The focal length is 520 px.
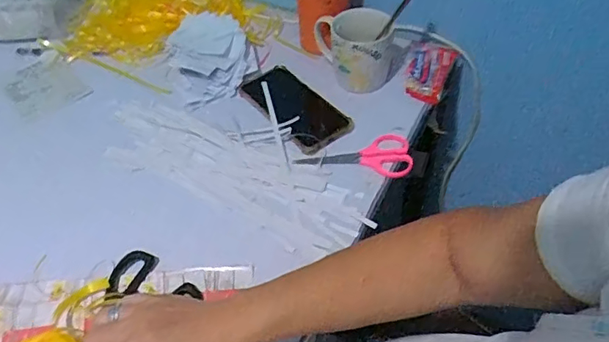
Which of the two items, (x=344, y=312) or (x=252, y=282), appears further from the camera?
(x=252, y=282)

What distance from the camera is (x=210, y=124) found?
2.199 ft

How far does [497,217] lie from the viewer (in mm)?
379

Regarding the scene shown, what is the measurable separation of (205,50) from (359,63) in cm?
21.8

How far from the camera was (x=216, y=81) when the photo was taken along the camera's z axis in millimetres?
716

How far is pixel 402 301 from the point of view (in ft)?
1.379

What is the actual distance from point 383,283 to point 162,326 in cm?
17.8

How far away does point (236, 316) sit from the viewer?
41.8 centimetres

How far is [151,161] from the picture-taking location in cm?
64.3

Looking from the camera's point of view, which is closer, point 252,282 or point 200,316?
point 200,316

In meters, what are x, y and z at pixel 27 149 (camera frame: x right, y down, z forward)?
(-0.365, -0.029, 0.679)

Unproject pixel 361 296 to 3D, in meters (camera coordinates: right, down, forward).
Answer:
(0.046, 0.103, 0.421)

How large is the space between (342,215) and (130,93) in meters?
0.347

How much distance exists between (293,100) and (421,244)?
1.075ft

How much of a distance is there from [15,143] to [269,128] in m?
0.339

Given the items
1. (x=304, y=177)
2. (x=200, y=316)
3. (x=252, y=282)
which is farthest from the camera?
(x=304, y=177)

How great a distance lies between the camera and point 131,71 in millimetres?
738

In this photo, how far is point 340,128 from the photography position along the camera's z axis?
2.207 feet

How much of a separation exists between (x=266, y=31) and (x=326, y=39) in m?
0.115

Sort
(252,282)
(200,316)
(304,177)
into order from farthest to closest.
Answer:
(304,177)
(252,282)
(200,316)

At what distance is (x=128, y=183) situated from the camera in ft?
2.086

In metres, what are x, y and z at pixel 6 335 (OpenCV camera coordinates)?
(-0.287, 0.158, 0.498)

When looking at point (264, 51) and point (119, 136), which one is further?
point (264, 51)
